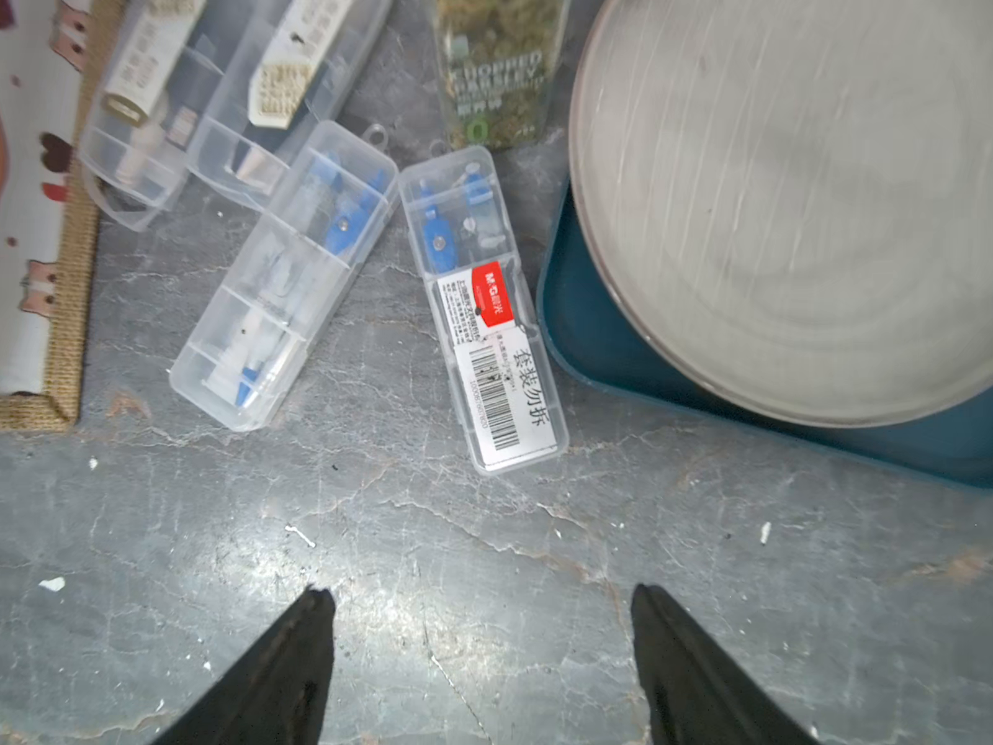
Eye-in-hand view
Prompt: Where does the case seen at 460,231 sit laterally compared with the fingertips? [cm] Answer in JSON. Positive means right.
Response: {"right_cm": -1.1}

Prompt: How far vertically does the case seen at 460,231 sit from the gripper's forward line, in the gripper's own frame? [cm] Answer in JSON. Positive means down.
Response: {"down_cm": -5.9}

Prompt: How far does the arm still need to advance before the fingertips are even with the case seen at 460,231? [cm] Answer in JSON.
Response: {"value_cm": 11.8}

